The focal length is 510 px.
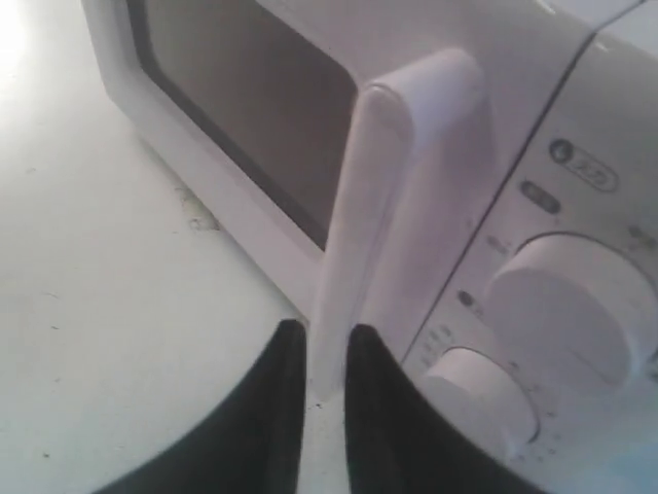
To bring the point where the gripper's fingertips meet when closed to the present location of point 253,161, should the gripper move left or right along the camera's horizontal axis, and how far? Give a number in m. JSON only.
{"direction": "left", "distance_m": 0.046}

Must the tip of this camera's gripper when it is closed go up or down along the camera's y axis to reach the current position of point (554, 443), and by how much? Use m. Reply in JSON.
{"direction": "down", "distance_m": 0.052}

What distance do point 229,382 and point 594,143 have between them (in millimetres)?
256

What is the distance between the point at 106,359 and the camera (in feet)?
1.039

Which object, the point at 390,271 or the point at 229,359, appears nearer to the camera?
the point at 390,271

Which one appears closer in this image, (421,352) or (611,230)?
(611,230)

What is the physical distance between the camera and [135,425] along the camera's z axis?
29.4 centimetres

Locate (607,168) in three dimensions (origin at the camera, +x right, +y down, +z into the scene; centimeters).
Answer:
(6.9, -1.4, 12.7)

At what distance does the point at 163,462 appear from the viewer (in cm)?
6.3

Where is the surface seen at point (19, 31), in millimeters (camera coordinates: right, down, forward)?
(-320, -201, 529)

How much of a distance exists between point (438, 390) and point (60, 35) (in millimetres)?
526

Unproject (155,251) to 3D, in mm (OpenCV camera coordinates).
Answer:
(-126, 19, 372)

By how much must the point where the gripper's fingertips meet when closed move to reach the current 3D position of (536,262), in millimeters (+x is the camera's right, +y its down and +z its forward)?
(59, -21, 24)

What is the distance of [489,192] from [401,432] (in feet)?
0.338

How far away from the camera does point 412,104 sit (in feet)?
0.431

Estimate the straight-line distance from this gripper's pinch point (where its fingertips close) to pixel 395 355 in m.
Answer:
0.150

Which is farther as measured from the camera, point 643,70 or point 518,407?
point 518,407

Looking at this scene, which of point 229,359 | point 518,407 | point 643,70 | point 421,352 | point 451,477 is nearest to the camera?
point 451,477

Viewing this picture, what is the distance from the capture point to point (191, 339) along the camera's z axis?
33.1 cm

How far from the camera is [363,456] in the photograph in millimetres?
85

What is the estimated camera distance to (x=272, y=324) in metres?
0.344

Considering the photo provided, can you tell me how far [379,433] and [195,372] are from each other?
0.878 ft

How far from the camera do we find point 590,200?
0.134 m

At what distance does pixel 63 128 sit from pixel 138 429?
277 millimetres

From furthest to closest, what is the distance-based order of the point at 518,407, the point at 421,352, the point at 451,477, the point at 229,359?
the point at 229,359 → the point at 421,352 → the point at 518,407 → the point at 451,477

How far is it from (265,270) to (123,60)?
196mm

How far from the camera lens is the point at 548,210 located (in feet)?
0.479
